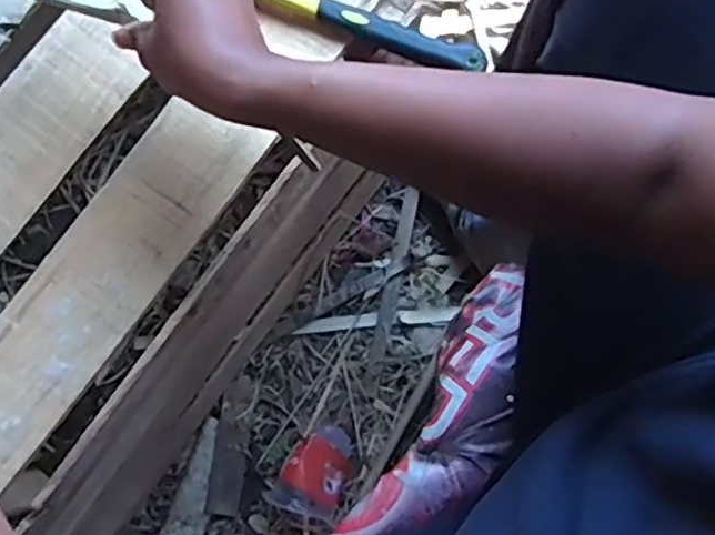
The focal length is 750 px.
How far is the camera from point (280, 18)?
0.600 m

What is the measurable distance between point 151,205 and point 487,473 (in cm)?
35.7

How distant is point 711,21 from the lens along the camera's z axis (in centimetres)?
48.8

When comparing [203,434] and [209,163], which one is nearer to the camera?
[209,163]

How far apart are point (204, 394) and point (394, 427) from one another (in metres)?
0.228

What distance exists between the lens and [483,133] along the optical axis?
1.363ft

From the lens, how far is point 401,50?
1.926 ft

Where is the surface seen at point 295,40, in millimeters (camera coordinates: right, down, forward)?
(-50, -182, 596)

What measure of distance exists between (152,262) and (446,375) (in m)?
0.282

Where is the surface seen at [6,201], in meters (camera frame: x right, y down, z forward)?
(-0.276, -0.052, 0.575)

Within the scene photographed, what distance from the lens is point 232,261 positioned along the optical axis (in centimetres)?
59.5

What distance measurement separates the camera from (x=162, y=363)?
572 mm

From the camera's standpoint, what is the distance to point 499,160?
1.356ft

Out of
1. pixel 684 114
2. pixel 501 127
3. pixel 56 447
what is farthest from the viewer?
pixel 56 447

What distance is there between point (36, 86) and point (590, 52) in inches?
16.78

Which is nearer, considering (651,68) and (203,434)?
(651,68)

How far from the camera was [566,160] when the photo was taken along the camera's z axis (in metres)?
0.397

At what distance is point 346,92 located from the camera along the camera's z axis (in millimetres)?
426

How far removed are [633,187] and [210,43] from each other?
0.846 feet

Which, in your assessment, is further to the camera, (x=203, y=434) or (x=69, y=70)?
(x=203, y=434)

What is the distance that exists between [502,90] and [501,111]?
0.013 meters

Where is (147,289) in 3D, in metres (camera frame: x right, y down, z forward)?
(-0.160, 0.016, 0.563)

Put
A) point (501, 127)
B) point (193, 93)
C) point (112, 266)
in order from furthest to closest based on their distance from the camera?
point (112, 266) > point (193, 93) > point (501, 127)
